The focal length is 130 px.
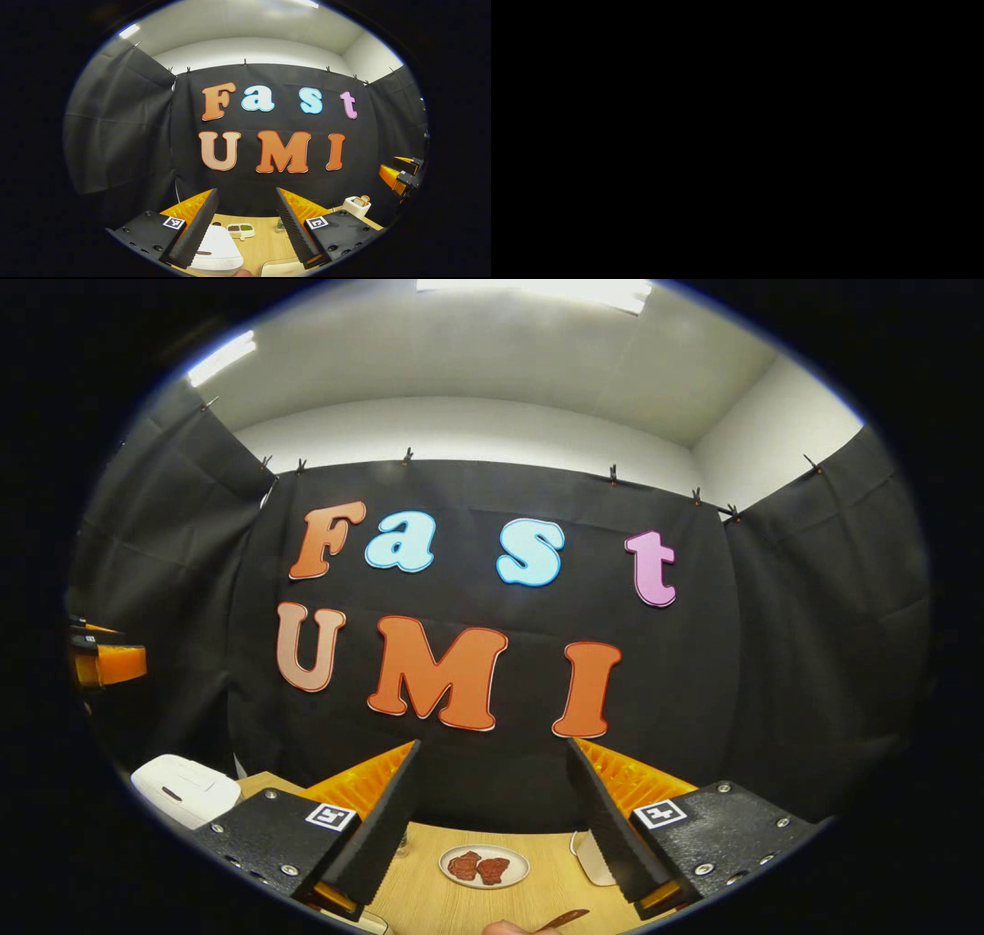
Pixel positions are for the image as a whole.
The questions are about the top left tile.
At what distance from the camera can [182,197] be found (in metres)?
0.930

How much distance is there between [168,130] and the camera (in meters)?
0.927

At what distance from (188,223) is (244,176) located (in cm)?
80.3

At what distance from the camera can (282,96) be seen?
82.0cm

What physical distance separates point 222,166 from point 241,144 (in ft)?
0.757

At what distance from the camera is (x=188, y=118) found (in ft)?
3.115

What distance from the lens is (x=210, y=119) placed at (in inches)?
35.54

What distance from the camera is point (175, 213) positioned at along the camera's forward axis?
7.2 cm

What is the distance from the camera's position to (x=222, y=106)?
2.962ft

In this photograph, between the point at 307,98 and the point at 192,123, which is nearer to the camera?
the point at 307,98

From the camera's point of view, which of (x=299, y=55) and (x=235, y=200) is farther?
(x=299, y=55)

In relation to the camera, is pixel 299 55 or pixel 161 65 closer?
pixel 161 65

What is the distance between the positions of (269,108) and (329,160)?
58.9 cm

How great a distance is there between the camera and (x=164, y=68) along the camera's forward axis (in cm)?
75.3

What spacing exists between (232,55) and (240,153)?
107.3 cm

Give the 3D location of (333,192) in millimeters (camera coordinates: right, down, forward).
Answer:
(607, 414, 605)

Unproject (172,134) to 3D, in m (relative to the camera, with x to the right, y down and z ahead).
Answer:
(-0.643, -0.045, 0.938)
